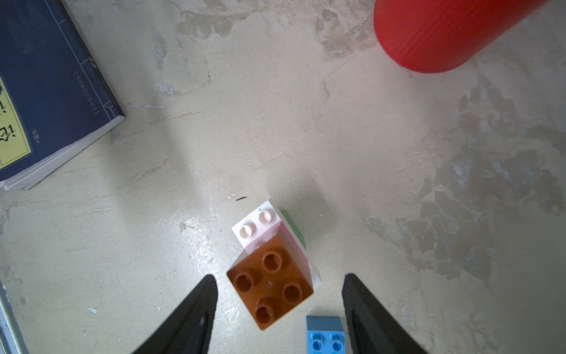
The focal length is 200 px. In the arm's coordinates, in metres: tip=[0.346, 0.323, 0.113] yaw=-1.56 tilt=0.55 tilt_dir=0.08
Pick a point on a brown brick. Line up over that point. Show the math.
Brown brick: pixel (270, 288)
Where the gripper would land: (281, 288)
Gap right in the picture ≈ -0.005 m
Gap up in the picture ≈ 0.000 m
Picture right, in the arm's axes = (cos(yaw), sin(yaw)) = (cos(-1.56), sin(-1.56)) = (0.011, -1.000)
Picture up, in the arm's axes = (-sin(yaw), cos(yaw)) = (1.000, 0.011)
Move = gap right × picture right + gap up × picture up = -0.005 × (0.011, -1.000) + 0.000 × (1.000, 0.011) = (0.000, 0.005) m
Target = tip + move = (0.346, 0.323) + (0.000, 0.005) = (0.346, 0.328) m
Distance to move = √(0.000² + 0.005²) = 0.005 m
Lined up before moving (within 0.02 m)? 0.005 < 0.02, so yes
